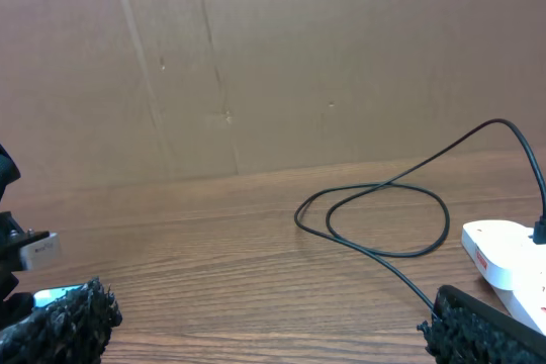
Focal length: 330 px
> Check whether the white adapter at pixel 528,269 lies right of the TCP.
Yes.
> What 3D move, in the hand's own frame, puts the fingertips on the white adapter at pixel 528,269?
Right by 20.7cm; down by 10.6cm; forward by 14.2cm.
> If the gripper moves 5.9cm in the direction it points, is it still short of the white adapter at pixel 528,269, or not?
Yes.
